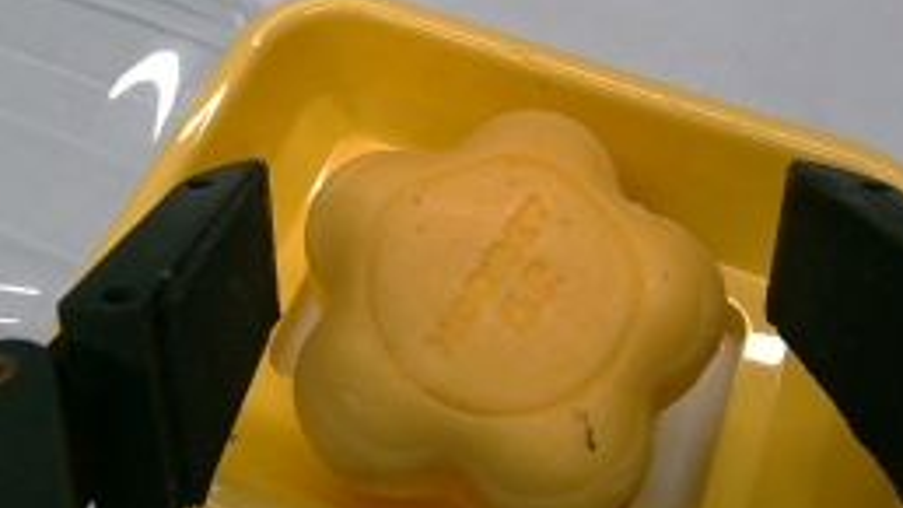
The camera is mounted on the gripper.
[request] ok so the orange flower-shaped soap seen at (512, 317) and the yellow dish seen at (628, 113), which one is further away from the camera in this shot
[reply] I think the yellow dish.
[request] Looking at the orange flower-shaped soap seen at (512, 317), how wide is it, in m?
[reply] It's about 0.060 m across.
